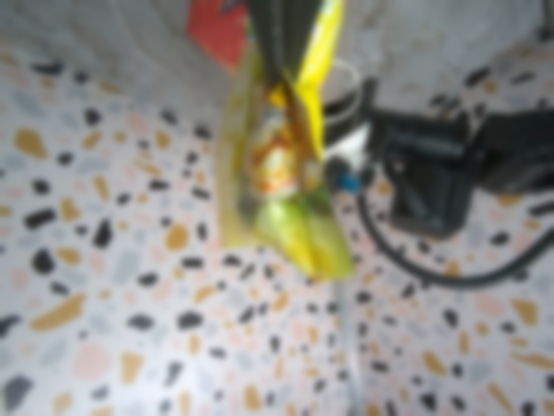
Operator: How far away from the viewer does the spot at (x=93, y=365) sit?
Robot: 427mm
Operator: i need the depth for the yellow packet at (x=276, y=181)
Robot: 81mm
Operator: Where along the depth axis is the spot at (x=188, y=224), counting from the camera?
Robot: 616mm
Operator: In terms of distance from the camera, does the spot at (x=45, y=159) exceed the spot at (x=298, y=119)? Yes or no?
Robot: Yes
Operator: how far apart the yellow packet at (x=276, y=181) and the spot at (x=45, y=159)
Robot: 615mm
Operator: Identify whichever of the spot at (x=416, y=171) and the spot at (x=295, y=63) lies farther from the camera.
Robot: The spot at (x=416, y=171)
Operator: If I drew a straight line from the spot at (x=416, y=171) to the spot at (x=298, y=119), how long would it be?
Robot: 213mm
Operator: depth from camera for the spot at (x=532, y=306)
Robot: 496mm
